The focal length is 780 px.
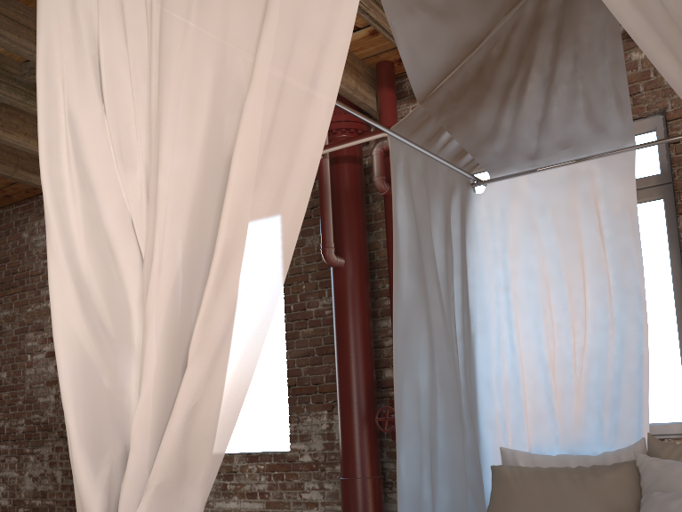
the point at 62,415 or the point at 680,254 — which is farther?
the point at 62,415

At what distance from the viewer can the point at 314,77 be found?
130cm

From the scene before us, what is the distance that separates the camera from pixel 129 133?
154 centimetres

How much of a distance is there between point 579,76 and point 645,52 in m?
2.05

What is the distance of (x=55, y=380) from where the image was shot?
704cm

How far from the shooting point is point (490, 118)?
3.10 m

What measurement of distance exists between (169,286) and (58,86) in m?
0.53

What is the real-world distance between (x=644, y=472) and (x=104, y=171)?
2216 mm

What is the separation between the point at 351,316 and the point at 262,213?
12.2 ft

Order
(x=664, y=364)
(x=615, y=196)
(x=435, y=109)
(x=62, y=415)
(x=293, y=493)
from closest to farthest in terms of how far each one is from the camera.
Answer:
(x=435, y=109)
(x=615, y=196)
(x=664, y=364)
(x=293, y=493)
(x=62, y=415)

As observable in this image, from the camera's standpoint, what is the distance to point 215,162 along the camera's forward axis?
138 centimetres

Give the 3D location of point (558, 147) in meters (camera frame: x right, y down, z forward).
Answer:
(0.89, -0.44, 3.26)

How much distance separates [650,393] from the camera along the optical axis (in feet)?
14.0

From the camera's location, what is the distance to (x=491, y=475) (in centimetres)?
337

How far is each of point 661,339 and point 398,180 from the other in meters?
2.17

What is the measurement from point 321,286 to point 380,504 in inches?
61.9

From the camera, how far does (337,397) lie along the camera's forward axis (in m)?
4.99

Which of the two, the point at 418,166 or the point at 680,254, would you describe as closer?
the point at 418,166

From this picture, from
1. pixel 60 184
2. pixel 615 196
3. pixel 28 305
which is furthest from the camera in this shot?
pixel 28 305

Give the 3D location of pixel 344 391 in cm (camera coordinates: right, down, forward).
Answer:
(3, 86, 492)

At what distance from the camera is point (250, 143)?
128 centimetres

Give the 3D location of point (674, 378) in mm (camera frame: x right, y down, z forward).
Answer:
(1818, 665, 4226)
